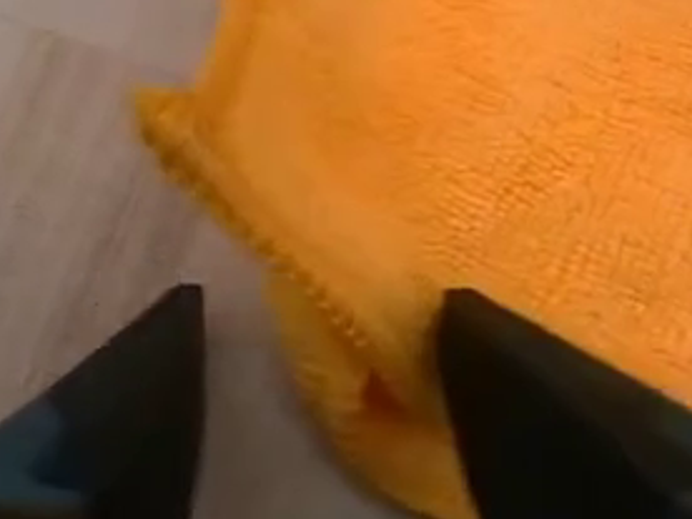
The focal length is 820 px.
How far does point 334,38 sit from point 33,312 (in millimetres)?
57

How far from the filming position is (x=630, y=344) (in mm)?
112

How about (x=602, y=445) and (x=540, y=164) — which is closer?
(x=602, y=445)

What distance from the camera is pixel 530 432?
8.5 centimetres

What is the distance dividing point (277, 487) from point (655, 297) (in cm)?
5.6

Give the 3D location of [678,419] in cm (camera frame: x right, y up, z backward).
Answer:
(2.9, -1.4, -7.7)

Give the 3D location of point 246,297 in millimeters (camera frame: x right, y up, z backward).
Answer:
(-13, -5, -107)

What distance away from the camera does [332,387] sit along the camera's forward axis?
0.10 metres

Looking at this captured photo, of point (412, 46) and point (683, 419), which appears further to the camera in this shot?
point (412, 46)

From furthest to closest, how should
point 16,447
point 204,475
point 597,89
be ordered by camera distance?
point 597,89 → point 204,475 → point 16,447

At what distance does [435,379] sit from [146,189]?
4.6cm

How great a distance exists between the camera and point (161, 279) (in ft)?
0.35

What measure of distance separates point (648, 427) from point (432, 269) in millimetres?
42

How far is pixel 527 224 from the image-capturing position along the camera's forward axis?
0.11 m

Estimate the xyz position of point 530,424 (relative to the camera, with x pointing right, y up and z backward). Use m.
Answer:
(0.018, -0.016, -0.085)

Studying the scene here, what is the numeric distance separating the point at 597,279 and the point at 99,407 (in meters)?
0.07

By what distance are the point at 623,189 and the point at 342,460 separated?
5.4 cm

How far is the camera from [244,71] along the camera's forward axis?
4.46 inches

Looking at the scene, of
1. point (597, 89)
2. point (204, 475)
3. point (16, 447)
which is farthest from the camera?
point (597, 89)

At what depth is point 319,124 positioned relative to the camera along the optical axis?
0.11 m

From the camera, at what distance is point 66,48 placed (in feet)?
0.37

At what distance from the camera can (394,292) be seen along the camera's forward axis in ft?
0.35
